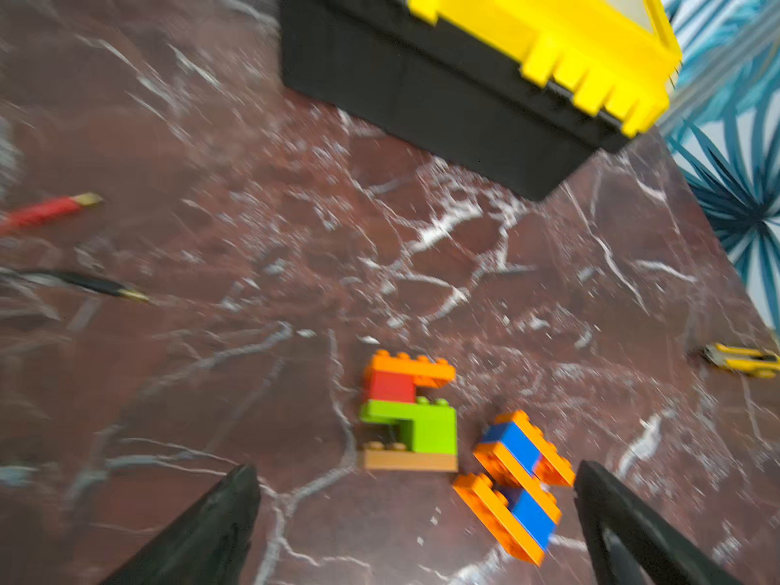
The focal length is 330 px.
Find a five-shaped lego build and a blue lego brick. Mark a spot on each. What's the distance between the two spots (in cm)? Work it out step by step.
Five-shaped lego build: pixel (519, 513), depth ≈ 22.8 cm
Blue lego brick: pixel (506, 433), depth ≈ 24.9 cm
Gap across the image ≈ 4.4 cm
Depth gap = 24.9 - 22.8 = 2.1 cm
Straight-line distance = √(gap across the image² + depth gap²) = √(4.4² + 2.1²) = 4.9 cm
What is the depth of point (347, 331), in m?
0.27
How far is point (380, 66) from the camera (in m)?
0.30
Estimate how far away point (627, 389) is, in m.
0.35
